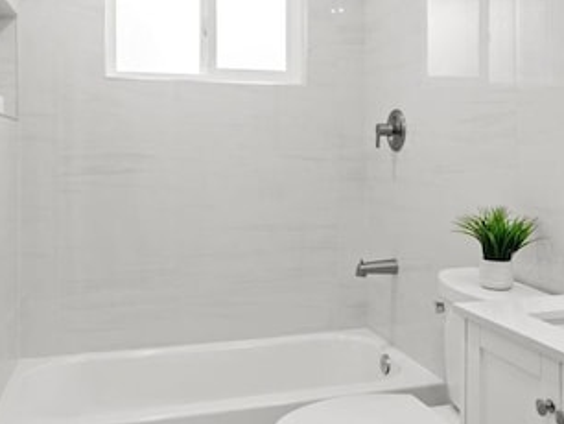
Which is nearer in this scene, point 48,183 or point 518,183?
point 518,183

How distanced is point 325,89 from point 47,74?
124 cm

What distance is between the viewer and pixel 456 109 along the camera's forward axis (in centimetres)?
233

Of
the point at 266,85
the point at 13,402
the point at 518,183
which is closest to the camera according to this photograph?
the point at 518,183

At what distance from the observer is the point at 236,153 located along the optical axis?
9.96 ft

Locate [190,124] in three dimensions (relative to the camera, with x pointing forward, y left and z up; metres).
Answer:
(2.97, 0.41, 0.41)

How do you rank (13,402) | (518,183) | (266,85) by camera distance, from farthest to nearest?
(266,85), (13,402), (518,183)

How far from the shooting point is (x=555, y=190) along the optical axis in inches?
71.4

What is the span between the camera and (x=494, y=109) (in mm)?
2091

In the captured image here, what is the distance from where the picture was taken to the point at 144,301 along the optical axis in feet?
9.84

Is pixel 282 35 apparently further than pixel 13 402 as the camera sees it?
Yes

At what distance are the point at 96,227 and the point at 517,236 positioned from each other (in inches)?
71.8

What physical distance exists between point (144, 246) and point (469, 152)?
59.2 inches

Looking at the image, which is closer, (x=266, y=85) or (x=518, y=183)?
(x=518, y=183)

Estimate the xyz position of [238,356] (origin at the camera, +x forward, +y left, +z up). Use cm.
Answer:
(305, 19, -64)

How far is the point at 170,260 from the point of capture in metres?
3.01

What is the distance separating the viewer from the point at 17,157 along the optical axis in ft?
8.99

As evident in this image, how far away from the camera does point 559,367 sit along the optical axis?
3.52ft

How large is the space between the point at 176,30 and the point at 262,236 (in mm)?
1068

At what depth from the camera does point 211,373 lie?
9.95ft

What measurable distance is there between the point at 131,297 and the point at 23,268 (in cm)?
46

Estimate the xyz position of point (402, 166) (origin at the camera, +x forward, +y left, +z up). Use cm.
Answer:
(278, -53, 20)

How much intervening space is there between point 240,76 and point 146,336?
1276mm
